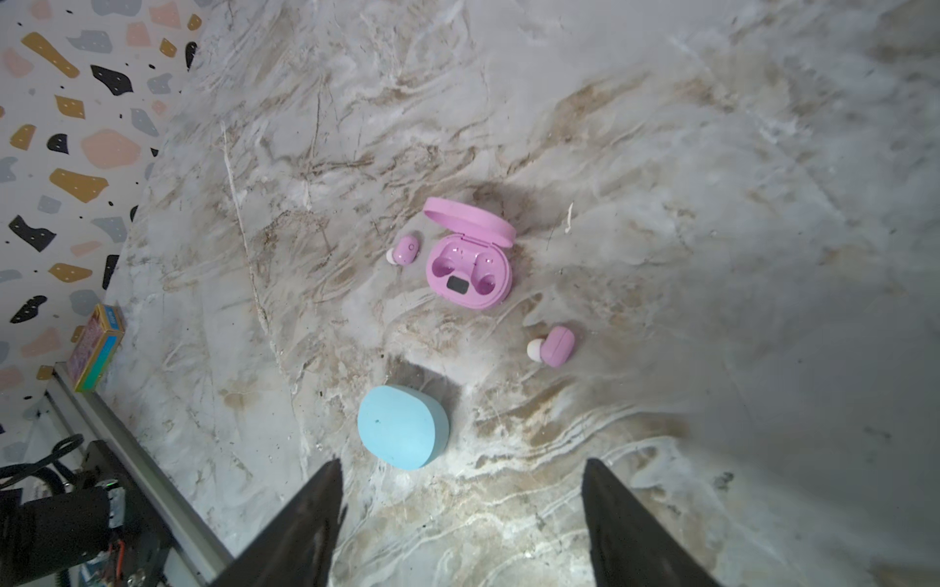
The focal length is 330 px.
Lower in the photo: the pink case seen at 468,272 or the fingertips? the fingertips
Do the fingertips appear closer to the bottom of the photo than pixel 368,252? yes
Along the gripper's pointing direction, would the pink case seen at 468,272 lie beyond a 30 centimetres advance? no
